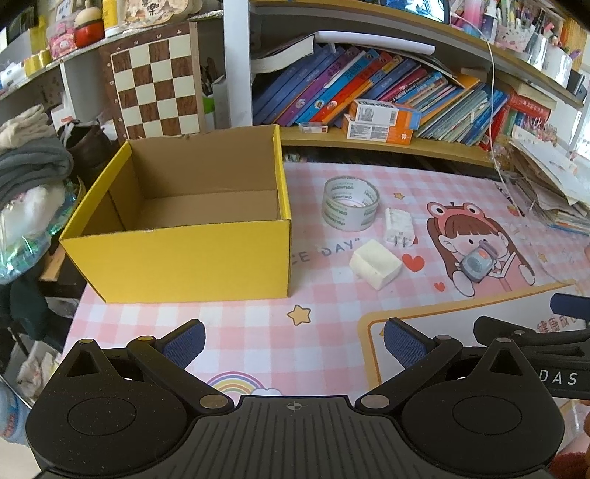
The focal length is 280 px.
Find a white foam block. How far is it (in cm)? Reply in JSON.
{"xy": [373, 261], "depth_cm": 31.4}
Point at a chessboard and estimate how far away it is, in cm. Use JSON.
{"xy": [154, 95], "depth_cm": 30.9}
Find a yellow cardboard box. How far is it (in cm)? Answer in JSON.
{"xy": [183, 218], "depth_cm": 39.2}
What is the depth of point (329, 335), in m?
0.280
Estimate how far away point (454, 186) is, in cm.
50.6
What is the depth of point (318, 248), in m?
0.364
